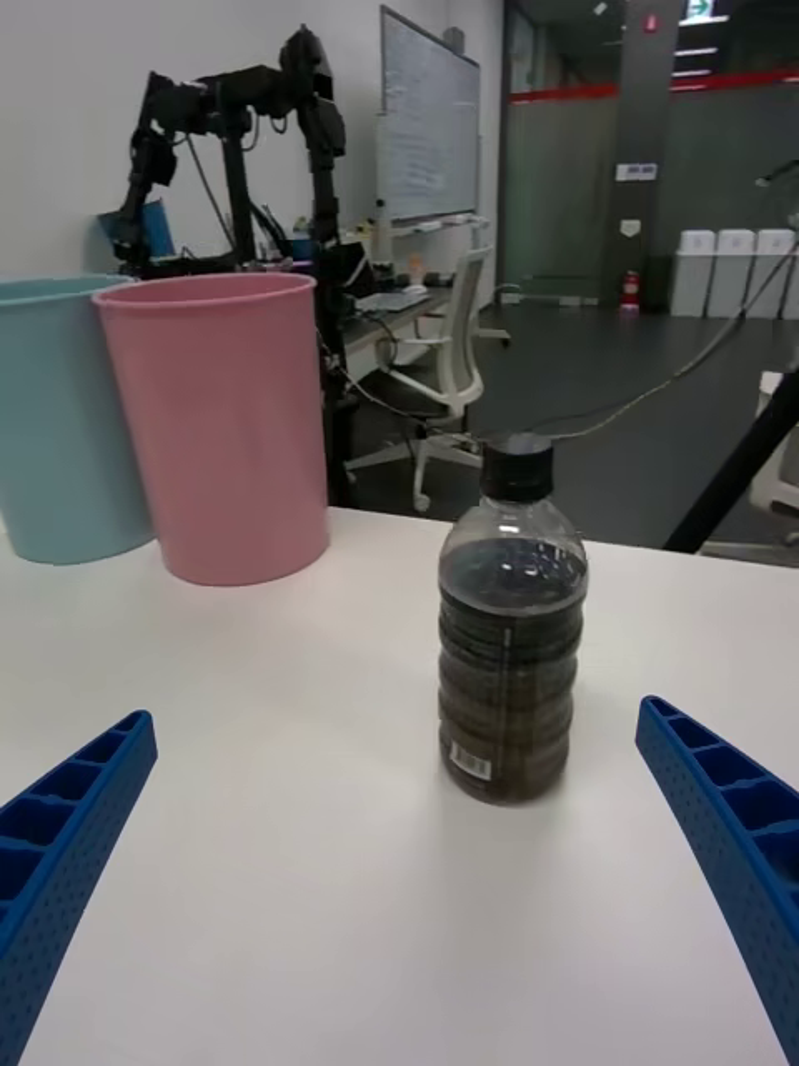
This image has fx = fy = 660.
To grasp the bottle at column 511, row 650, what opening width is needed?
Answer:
Around 0.066 m, I'd say.
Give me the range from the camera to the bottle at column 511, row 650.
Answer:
The camera is 0.285 m from the bottle at column 511, row 650.
